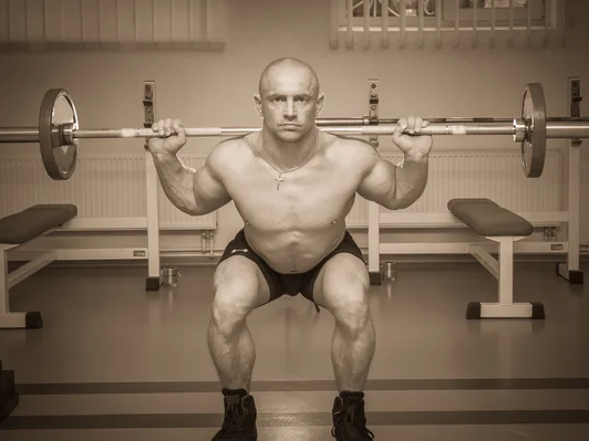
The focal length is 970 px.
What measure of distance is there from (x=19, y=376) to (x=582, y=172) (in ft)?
12.7

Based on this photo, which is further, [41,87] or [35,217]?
[41,87]

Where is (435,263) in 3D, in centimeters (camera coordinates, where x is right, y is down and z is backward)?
(91, 28, -622)

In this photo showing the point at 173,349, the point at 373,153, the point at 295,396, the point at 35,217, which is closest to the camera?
the point at 373,153

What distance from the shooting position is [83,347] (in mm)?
4249

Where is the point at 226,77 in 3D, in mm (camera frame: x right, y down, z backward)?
(-429, -899, -6101)

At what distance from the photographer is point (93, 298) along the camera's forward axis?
5.30 metres

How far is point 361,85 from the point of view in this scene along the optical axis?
609cm

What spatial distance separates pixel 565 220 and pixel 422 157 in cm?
295

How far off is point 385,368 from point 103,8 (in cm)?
314

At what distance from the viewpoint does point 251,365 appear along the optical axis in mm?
2866

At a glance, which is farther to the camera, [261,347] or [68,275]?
[68,275]

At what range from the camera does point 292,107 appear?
9.00 feet

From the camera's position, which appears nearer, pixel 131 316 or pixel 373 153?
pixel 373 153

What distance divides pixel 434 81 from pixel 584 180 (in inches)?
45.5

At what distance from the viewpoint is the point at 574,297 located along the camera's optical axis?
520 centimetres

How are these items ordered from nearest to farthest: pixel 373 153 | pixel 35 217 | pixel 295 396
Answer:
pixel 373 153
pixel 295 396
pixel 35 217

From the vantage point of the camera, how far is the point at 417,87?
6.10 meters

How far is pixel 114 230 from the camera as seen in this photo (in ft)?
20.3

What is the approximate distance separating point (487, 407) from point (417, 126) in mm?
1103

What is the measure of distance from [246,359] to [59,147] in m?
1.01

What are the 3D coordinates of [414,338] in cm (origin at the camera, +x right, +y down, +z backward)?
(54, 53, -436)

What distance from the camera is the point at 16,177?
238 inches
